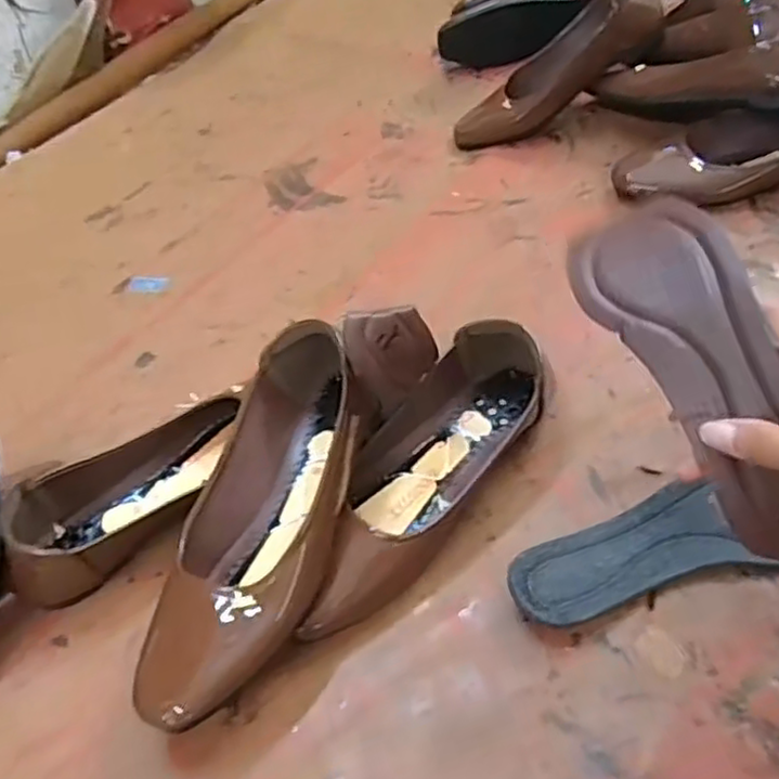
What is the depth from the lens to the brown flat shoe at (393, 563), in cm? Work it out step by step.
Edges: (526, 330), (296, 638)
Real span across the view ≈ 26.0 cm
Span in the image = sqrt((526 - 296)^2 + (638 - 330)^2) = 384 px
Focal length ≈ 730 px
Depth = focal length * real span / span in the image = 730 * 26.0 / 384 = 49.4 cm
